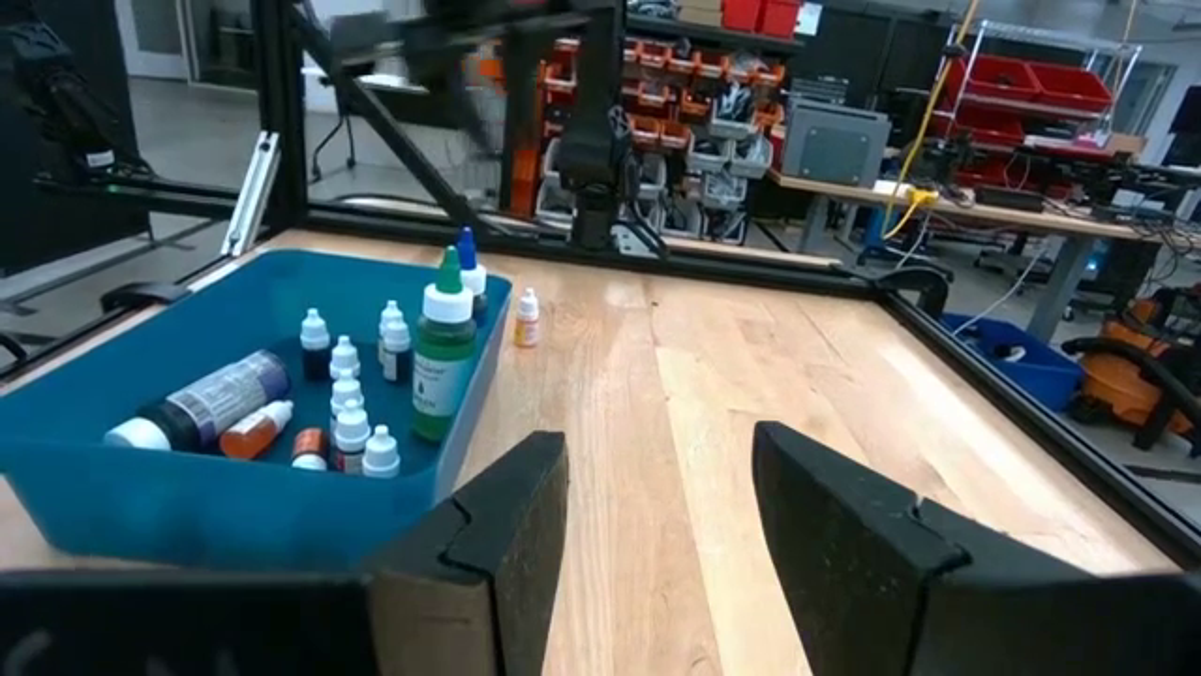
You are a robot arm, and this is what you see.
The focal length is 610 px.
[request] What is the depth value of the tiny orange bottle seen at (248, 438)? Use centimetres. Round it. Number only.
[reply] 32
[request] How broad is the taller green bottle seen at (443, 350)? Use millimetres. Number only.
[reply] 33
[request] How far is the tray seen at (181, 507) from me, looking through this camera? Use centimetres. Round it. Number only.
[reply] 23
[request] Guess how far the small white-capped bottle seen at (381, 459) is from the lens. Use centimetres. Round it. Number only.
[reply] 29
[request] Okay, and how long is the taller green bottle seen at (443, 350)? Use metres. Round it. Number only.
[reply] 0.12
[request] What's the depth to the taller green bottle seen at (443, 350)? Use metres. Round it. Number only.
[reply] 0.35
